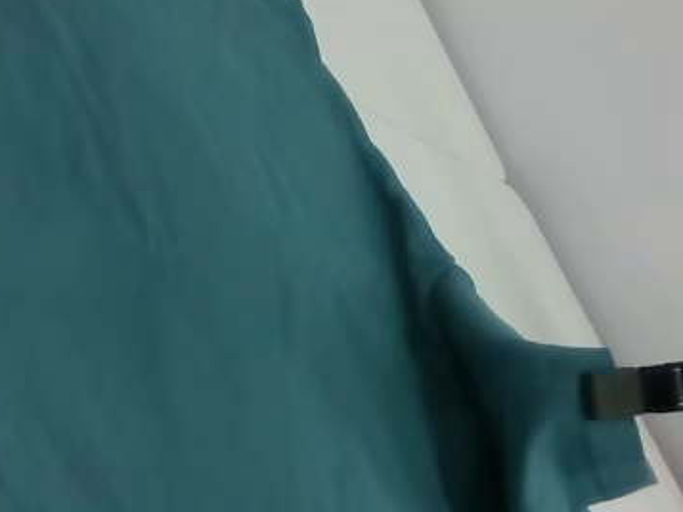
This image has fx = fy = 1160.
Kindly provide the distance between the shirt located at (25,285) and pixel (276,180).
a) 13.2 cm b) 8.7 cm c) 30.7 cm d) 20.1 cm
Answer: d
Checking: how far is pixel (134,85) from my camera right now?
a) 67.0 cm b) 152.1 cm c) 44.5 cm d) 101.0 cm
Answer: c
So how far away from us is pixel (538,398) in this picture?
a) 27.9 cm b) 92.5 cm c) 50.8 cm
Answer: c
